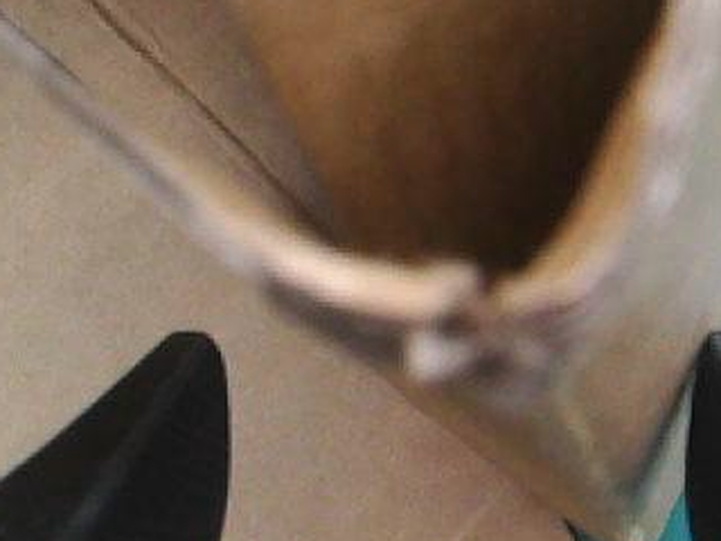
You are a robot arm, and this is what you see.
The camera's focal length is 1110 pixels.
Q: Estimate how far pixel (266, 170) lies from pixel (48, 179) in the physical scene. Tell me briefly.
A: Somewhere around 5.1 cm.
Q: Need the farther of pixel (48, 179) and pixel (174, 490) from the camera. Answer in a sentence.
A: I think pixel (48, 179).
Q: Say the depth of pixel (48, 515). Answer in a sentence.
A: It's 8.7 cm away.
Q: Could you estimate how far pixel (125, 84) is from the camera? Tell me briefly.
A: Estimated at 26.3 cm.
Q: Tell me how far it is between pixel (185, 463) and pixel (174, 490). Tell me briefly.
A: Straight line: 0.4 cm.
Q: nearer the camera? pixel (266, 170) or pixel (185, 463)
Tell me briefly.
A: Pixel (185, 463), I think.
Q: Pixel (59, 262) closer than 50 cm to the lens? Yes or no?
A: Yes
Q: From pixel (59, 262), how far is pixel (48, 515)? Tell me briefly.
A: Estimated: 17.1 cm.
